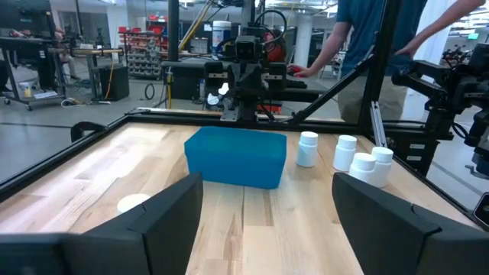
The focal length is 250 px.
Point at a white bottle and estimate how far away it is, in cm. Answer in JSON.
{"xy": [308, 142], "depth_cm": 54.7}
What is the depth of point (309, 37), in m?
3.591
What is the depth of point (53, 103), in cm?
327.3
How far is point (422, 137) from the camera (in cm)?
85.2
